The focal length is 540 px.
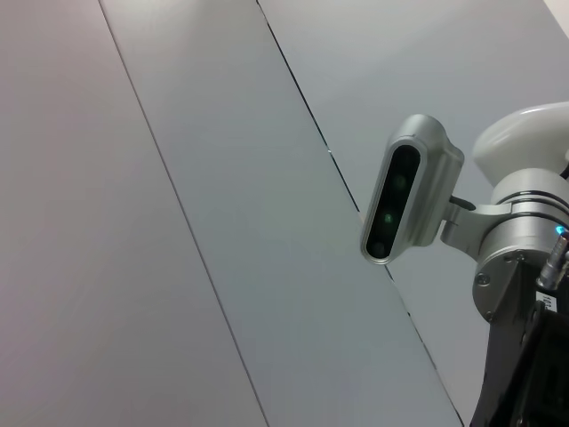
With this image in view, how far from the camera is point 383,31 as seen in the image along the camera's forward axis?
871 mm

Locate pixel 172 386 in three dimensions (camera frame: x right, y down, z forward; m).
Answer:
(-0.104, 0.168, 0.537)

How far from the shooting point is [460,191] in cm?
86.7

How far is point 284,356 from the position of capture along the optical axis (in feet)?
2.204

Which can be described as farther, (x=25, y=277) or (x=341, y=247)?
(x=341, y=247)

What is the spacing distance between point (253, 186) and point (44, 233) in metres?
0.321

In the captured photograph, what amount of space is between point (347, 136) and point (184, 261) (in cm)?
43.8

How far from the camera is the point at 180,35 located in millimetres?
777

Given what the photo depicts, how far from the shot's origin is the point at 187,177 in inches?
26.47

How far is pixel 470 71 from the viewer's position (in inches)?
31.88

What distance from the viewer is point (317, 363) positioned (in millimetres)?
712

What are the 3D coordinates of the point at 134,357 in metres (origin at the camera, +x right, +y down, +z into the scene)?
(-0.137, 0.135, 0.520)

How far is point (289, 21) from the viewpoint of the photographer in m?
0.965

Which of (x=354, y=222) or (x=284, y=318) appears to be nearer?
(x=284, y=318)

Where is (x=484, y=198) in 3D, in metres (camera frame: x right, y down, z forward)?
(0.321, -0.027, 0.849)

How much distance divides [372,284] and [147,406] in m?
0.478

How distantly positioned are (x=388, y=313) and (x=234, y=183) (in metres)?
0.356

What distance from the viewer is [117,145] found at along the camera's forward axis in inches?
24.08

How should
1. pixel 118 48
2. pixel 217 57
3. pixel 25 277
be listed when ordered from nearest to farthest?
1. pixel 25 277
2. pixel 118 48
3. pixel 217 57

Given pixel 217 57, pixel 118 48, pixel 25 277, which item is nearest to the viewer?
pixel 25 277

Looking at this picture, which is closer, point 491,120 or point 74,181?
point 74,181

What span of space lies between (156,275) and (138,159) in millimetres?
140

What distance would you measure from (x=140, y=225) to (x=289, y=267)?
0.238m
